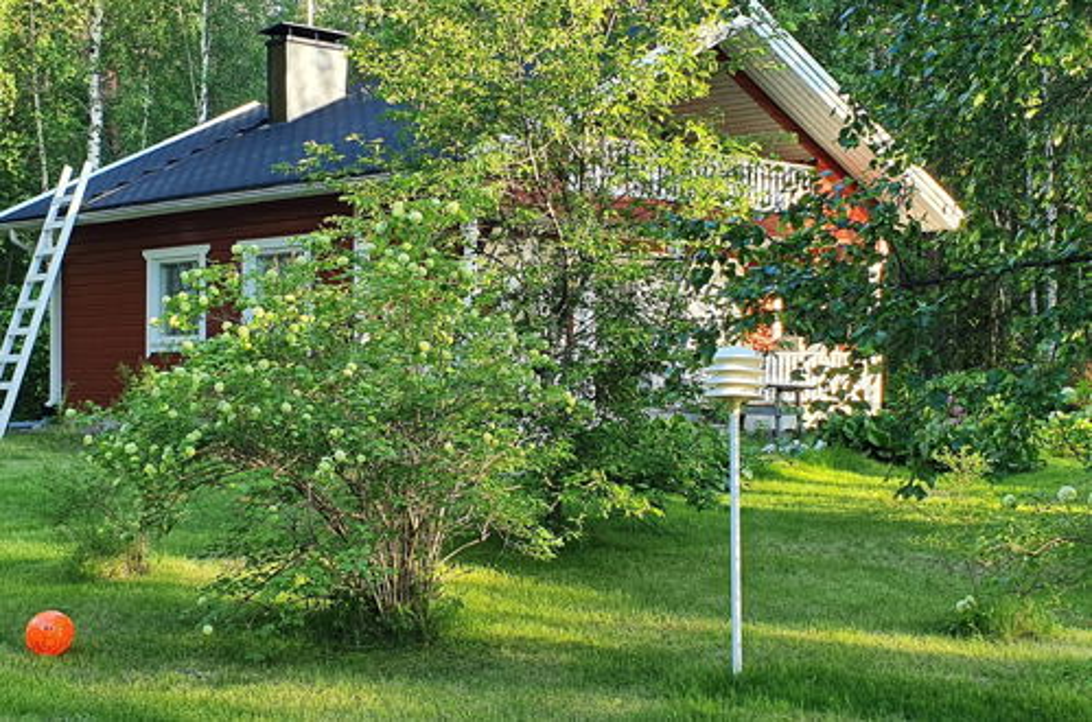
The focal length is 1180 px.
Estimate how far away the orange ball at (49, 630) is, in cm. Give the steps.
Edges: (24, 633), (75, 633)
True size ≈ 23.3 cm
Apparent size = 75 - 24 = 51 px
Distance from the camera = focal length × true size / apparent size = 1180 × 23.3 / 51 = 539.1 cm
